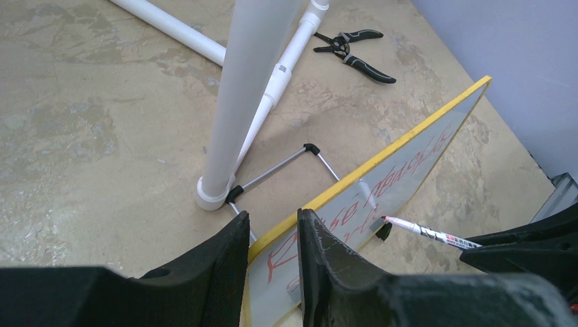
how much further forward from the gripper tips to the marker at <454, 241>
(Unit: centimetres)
Around 5.7 centimetres to go.

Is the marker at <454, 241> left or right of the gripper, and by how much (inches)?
About 6.7 inches right.

